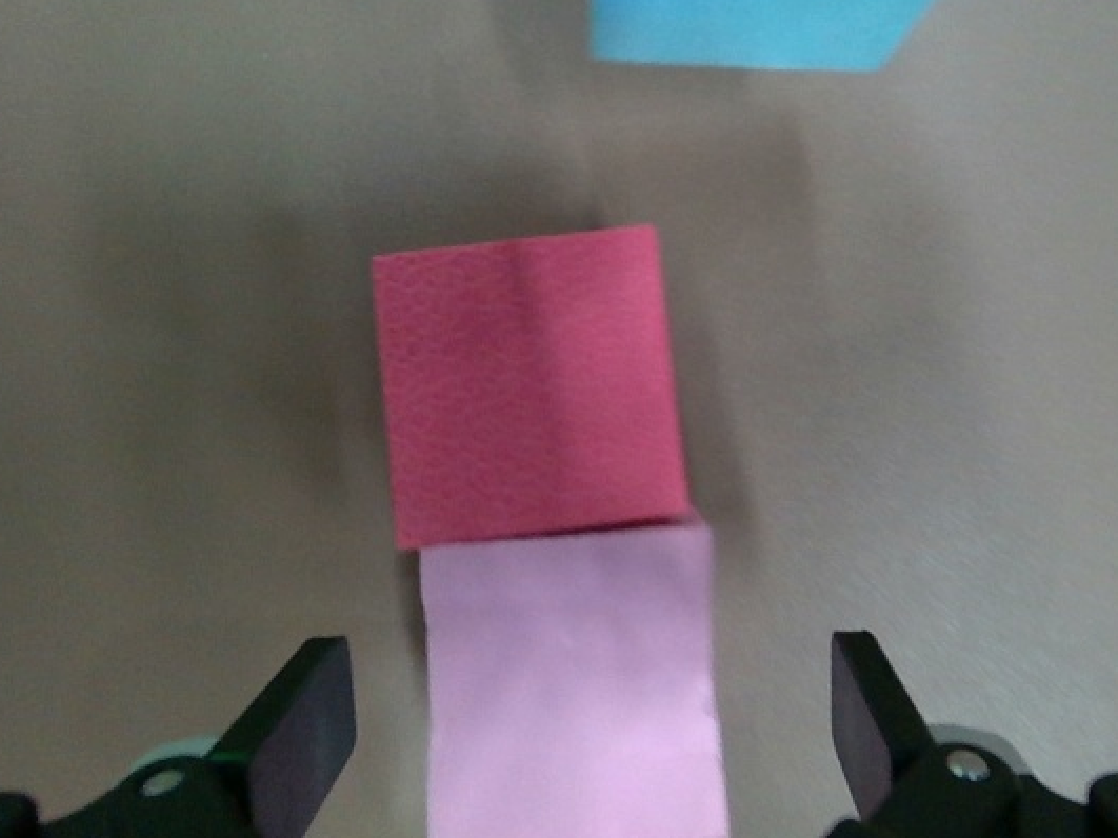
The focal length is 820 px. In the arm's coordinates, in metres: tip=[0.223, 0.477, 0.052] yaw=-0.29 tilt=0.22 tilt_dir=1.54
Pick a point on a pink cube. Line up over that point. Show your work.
Pink cube: at (571, 683)
Where the gripper would land: (593, 647)
Gap right in the image ≈ -0.004 m
Gap up in the image ≈ -0.007 m
Image right, in the arm's axes = (cos(yaw), sin(yaw)) = (cos(-0.29), sin(-0.29)) = (0.958, -0.286)
Image up, in the arm's axes = (-sin(yaw), cos(yaw)) = (0.286, 0.958)
Move = gap right * image right + gap up * image up = -0.004 * (0.958, -0.286) + (-0.007) * (0.286, 0.958) = (-0.006, -0.006) m
New position = tip + move = (0.223, 0.477) + (-0.006, -0.006) = (0.217, 0.471) m
Length of the move = sqrt((-0.006)^2 + (-0.006)^2) = 0.008 m
Lined up before the move (within 0.02 m)? 0.008 < 0.02, so yes
